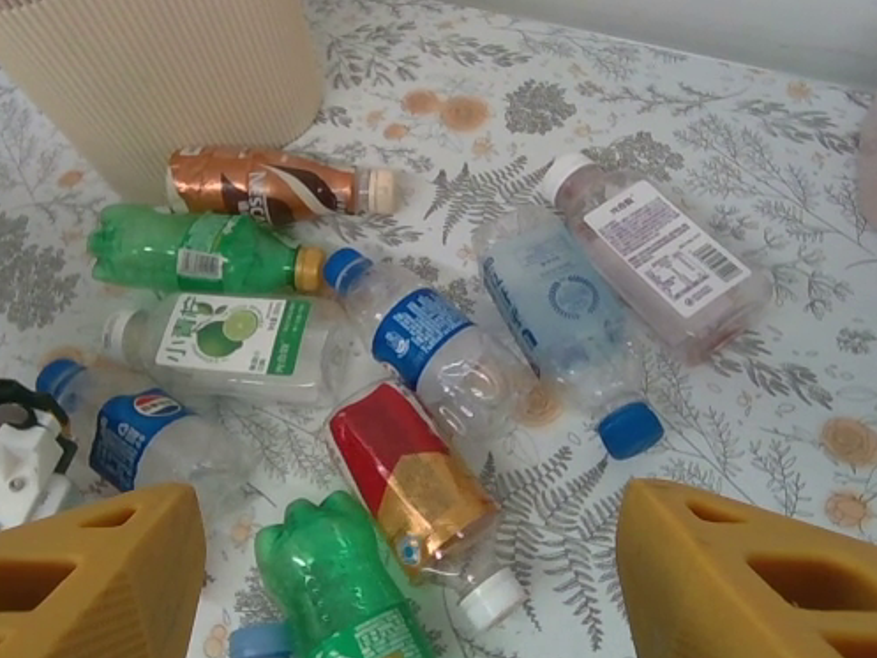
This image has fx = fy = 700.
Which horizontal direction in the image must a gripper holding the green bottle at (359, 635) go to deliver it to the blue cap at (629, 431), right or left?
Right
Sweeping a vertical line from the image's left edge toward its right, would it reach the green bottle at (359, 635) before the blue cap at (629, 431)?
Yes
